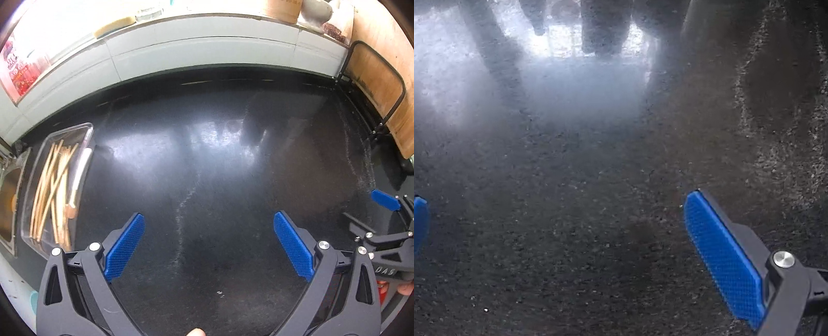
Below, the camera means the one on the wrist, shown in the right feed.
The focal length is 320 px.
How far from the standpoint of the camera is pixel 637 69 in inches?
8.87

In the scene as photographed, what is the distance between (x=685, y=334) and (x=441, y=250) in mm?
166

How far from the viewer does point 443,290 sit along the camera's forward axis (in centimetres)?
17.0

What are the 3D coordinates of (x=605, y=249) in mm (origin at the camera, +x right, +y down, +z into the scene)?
(-8, 50, 190)

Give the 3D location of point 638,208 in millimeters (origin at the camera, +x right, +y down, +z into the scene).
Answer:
(11, 26, 199)

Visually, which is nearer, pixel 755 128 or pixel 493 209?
pixel 493 209

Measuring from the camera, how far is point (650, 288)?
0.186m

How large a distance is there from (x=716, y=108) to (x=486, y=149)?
16.6cm

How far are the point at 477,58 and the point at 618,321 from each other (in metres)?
0.216

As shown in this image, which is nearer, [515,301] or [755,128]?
[515,301]

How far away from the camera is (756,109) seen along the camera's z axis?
0.741 ft

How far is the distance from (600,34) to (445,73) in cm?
12.9

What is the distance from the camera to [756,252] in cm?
8.6

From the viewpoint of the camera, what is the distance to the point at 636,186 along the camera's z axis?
203mm

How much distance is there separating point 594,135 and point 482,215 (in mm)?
91

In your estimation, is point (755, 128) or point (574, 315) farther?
point (755, 128)

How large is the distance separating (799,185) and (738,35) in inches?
5.32

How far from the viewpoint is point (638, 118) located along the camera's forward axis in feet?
0.706

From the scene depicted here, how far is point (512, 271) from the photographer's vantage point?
0.180 m

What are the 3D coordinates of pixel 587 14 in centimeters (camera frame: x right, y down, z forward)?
(-2.5, -12.6, 23.6)

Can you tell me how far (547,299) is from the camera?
17.8 centimetres
